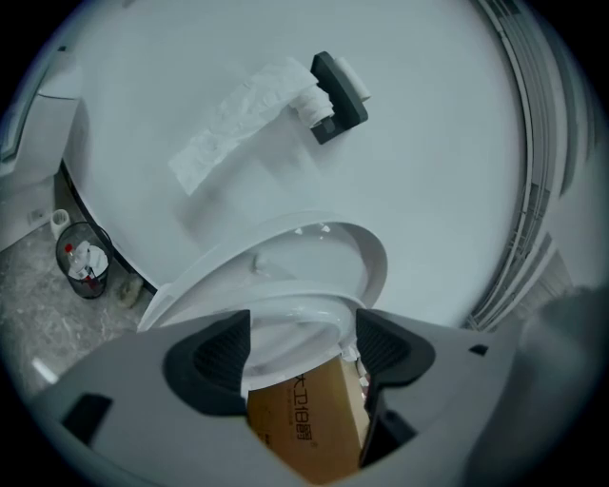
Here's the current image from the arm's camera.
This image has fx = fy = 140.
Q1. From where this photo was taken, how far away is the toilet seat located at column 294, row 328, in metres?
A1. 0.314 m.

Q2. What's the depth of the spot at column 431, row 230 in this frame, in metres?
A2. 0.484 m.

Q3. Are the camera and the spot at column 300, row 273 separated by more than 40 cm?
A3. No.

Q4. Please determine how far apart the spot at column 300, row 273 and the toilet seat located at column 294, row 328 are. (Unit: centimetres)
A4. 17.4 cm.

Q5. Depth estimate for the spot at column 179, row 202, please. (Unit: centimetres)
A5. 34.2 cm.

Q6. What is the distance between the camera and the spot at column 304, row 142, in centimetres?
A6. 31.0 cm.

